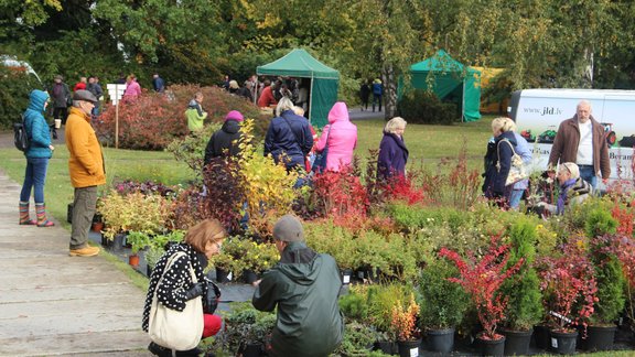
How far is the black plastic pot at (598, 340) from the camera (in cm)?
837.5
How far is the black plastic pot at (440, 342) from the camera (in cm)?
793.8
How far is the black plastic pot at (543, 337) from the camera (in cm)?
832.8
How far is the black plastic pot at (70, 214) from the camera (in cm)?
1371.1
